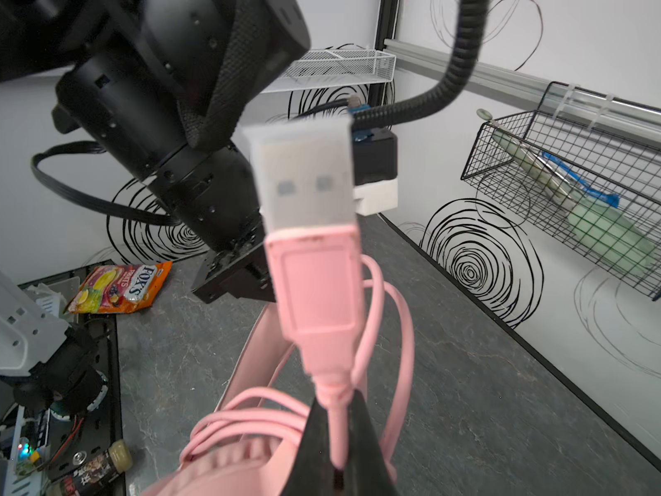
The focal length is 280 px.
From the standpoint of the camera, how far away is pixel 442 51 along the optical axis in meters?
0.61

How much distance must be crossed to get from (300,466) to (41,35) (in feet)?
0.60

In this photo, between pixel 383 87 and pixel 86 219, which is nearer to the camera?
pixel 86 219

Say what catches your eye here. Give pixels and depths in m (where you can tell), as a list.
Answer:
- orange pouch [122,285]: 0.573 m
- USB plug [312,240]
- thin cable [337,442]

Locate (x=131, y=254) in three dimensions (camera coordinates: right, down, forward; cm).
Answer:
(-48.5, 1.5, 68.6)

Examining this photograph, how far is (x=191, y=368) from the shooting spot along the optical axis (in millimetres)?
502

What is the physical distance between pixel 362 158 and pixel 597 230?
12.85 inches

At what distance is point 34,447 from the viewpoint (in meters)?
0.40

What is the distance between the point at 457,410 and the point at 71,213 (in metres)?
0.83

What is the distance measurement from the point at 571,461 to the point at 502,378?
0.443 ft

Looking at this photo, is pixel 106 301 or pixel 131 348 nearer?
pixel 131 348

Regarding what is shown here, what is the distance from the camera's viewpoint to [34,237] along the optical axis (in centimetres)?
56.7

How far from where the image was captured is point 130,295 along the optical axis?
564mm

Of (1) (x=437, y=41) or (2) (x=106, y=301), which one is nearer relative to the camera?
(2) (x=106, y=301)

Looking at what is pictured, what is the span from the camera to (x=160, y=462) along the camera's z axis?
403 mm

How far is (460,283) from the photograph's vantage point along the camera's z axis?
2.390 ft

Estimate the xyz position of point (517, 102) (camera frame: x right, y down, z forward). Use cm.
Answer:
(35.2, -25.7, 51.3)

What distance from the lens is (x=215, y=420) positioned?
0.559ft
